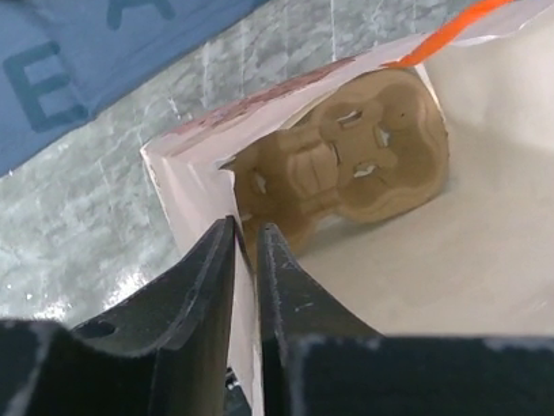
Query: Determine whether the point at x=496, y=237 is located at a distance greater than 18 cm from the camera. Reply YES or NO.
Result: YES
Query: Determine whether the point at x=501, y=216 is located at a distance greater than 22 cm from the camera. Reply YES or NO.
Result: YES
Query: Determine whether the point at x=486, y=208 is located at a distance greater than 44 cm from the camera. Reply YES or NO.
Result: NO
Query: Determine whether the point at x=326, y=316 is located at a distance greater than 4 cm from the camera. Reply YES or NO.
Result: YES
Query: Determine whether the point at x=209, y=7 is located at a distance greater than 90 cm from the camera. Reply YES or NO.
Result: NO
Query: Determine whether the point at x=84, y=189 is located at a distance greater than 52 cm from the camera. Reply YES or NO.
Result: NO
